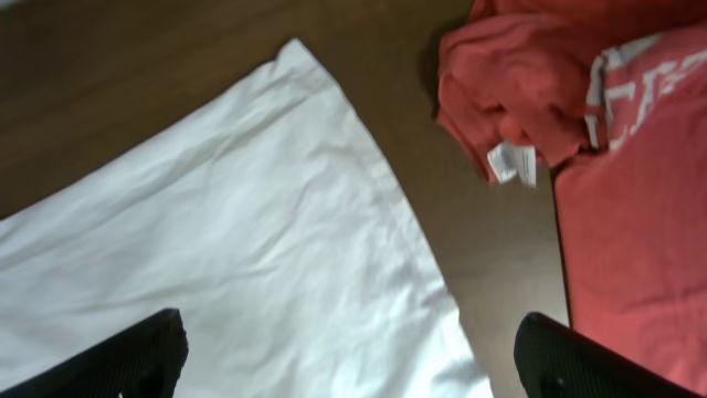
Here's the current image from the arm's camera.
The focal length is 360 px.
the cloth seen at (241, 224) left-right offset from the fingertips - 11.3 centimeters to the left
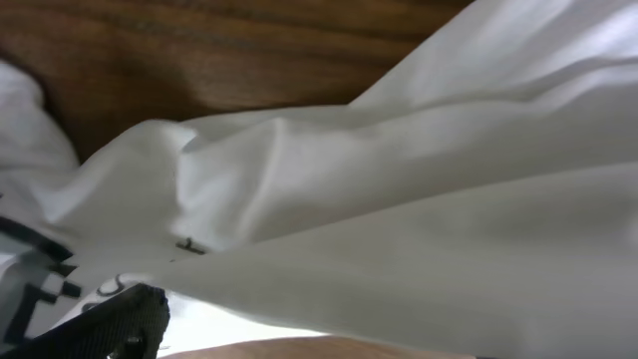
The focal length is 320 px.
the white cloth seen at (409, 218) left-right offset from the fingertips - 3.2 centimeters to the right
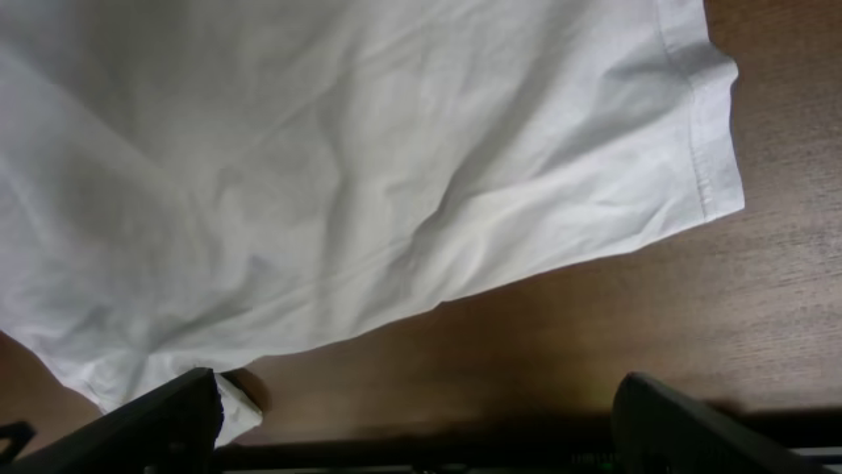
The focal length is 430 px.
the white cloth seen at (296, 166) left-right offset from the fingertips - 8.2 centimeters to the left
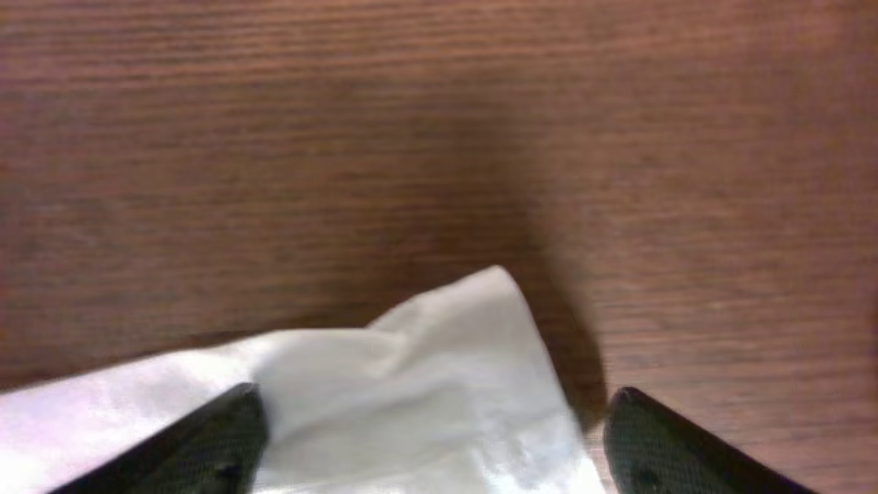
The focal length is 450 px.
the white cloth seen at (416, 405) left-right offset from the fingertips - 0.4 centimeters to the left
